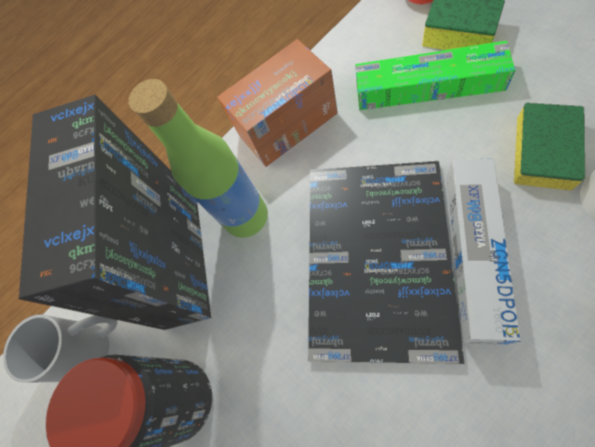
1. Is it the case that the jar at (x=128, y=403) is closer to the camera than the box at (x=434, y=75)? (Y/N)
Y
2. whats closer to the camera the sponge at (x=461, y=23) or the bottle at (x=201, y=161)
the bottle
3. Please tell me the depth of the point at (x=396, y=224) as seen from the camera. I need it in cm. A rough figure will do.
44cm
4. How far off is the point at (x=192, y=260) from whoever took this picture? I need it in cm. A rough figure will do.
44cm
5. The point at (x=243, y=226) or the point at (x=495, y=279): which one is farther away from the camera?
the point at (x=243, y=226)
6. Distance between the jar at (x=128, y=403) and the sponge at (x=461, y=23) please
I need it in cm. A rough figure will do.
55cm
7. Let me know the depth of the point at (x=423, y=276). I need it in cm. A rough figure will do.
42cm
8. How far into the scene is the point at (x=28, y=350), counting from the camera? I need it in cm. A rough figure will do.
43cm
